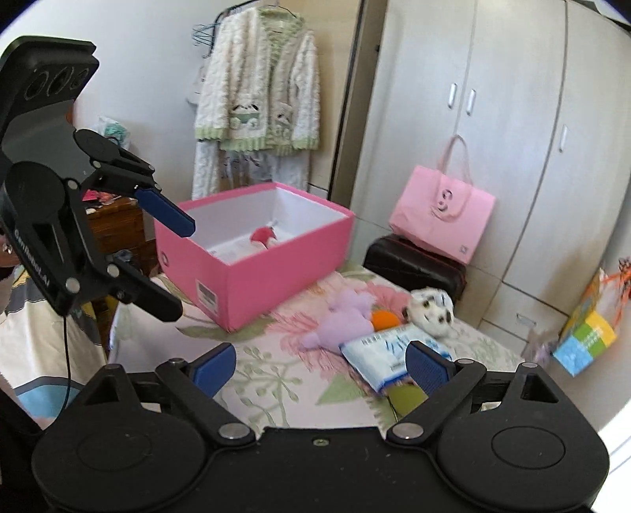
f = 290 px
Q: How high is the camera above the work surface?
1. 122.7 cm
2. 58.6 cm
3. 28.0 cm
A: 3
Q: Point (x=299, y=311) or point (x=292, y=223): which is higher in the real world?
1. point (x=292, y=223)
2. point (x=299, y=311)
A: 1
